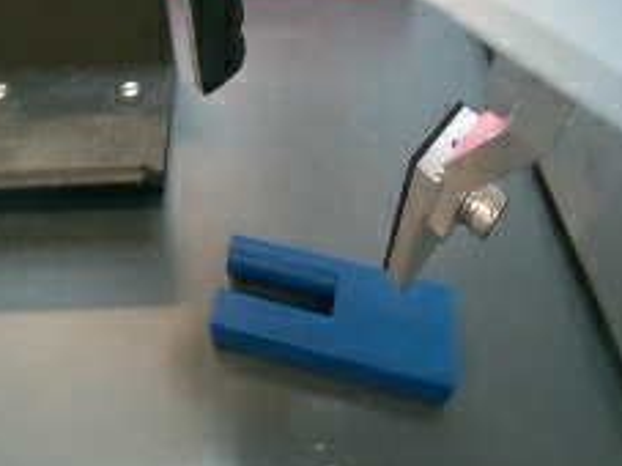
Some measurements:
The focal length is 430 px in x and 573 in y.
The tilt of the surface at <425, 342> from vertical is 89 degrees.
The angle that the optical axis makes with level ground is 52 degrees.
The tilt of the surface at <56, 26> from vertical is 0 degrees.
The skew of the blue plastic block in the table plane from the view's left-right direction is 9 degrees.
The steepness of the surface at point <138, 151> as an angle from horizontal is 0 degrees.
